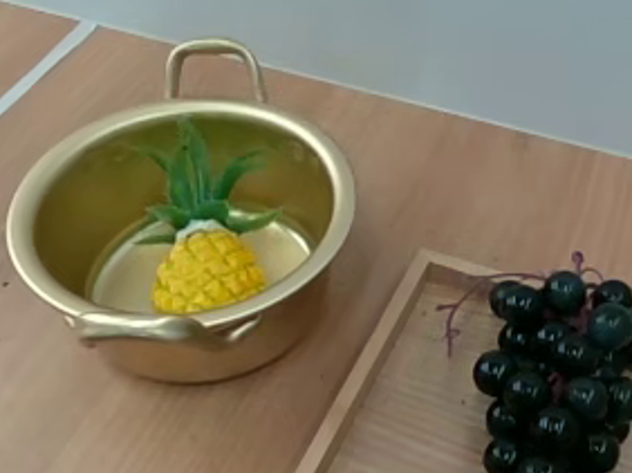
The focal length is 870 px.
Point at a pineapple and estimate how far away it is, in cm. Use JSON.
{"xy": [209, 267], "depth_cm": 41.6}
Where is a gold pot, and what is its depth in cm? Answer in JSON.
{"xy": [75, 216], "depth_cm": 45.5}
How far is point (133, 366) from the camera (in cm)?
42.6
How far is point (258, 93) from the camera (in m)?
0.482
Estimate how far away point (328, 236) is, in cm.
41.2
